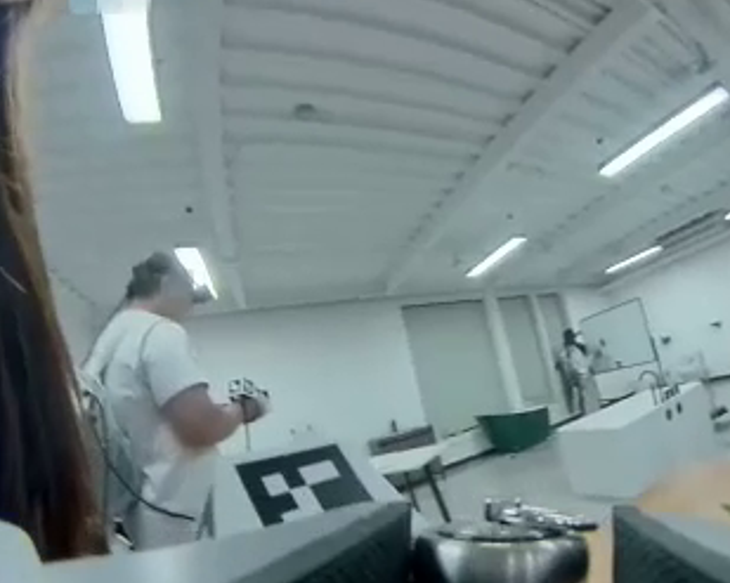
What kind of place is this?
It is a large indoor room with white walls that looks like a lab or workshop.

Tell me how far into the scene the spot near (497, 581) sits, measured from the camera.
0.06 meters

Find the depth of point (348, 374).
4.31 meters

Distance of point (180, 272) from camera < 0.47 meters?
No

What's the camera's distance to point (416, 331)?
4.56 meters

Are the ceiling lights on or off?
The ceiling lights are on.

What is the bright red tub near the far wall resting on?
The tub is dark green, not red.

